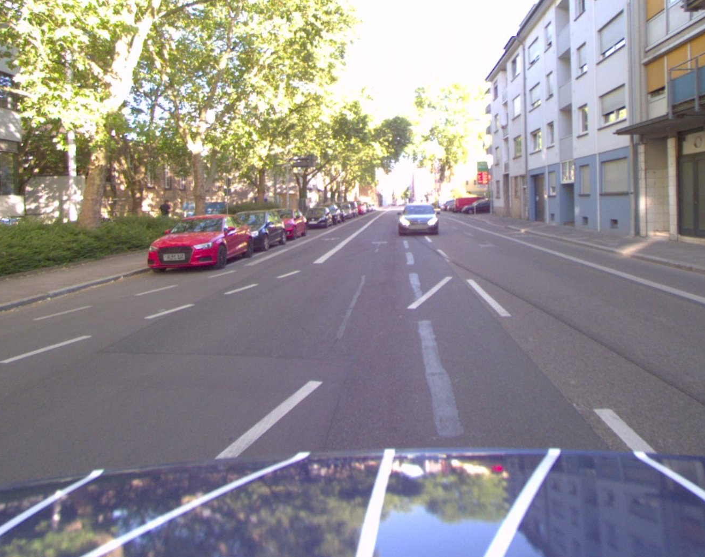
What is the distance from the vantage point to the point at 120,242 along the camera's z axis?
1581 centimetres

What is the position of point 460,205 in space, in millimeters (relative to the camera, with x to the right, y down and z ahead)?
(13371, -8952, 57666)

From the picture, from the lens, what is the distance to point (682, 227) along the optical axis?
14.1m

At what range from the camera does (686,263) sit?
11.1 m

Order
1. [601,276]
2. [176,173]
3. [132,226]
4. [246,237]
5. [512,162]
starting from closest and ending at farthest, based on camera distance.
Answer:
1. [601,276]
2. [246,237]
3. [132,226]
4. [512,162]
5. [176,173]

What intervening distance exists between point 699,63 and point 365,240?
1355 cm

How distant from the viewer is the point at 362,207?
64.0 m

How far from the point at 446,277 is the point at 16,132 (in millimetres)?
28718

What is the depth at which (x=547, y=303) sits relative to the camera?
7745mm

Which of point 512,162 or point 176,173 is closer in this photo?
point 512,162

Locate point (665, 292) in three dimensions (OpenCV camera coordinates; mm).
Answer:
(5670, 234, 8452)

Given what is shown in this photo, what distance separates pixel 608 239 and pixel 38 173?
44677 mm

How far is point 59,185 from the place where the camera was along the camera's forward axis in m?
38.2

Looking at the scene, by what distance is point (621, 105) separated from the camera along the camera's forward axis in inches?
677

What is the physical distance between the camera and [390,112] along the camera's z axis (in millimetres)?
50676

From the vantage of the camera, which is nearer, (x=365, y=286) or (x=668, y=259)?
(x=365, y=286)

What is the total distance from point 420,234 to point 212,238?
496 inches

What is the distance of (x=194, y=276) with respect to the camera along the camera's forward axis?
12753 millimetres

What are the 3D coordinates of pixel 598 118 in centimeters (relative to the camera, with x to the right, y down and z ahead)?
(1052, -676, 1908)

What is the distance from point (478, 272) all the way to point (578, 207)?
1411 cm

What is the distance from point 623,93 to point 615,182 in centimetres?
346

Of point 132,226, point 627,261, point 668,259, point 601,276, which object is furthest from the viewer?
point 132,226

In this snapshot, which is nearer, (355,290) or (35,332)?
(35,332)
